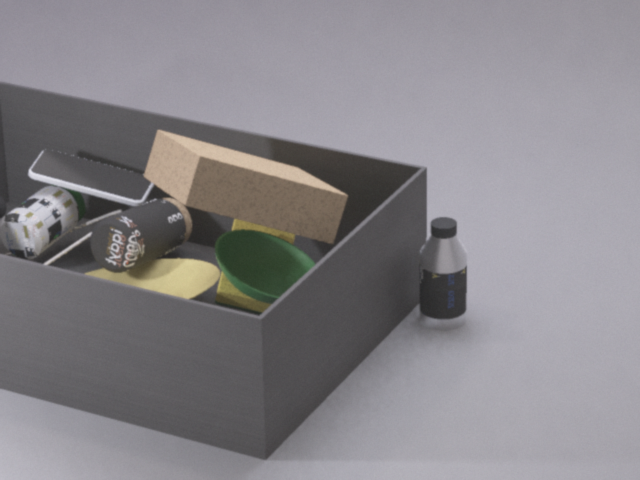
the box at pixel column 245, row 187 depth from viewpoint	8.0 feet
est. distance point column 461, row 22 to the box at pixel column 245, row 187	3.6 feet
the bowl at pixel column 260, row 263 depth from viewpoint	8.4 feet
the phone at pixel column 91, row 177 range from camera	8.9 feet
camera range to point column 311, row 367	7.9 feet
the jar at pixel column 140, row 234 depth from viewpoint	8.6 feet
point column 93, row 264 depth value	9.0 feet
